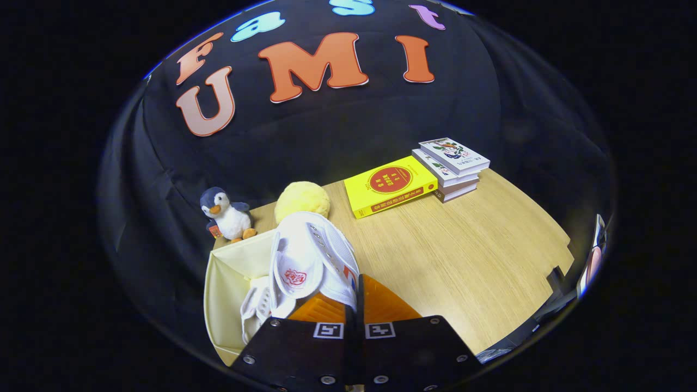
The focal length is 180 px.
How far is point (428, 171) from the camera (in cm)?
50.9
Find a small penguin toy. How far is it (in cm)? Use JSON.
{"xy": [228, 215], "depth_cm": 48.0}
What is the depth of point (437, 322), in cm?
6.1
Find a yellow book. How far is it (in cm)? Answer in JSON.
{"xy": [398, 181], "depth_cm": 51.8}
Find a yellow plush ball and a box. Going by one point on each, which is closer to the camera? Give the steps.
Yellow plush ball: pixel (303, 196), depth: about 45.2 cm
Box: pixel (238, 262), depth: about 30.7 cm
Depths: 30.7 < 45.2
Answer: box
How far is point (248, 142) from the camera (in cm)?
58.7
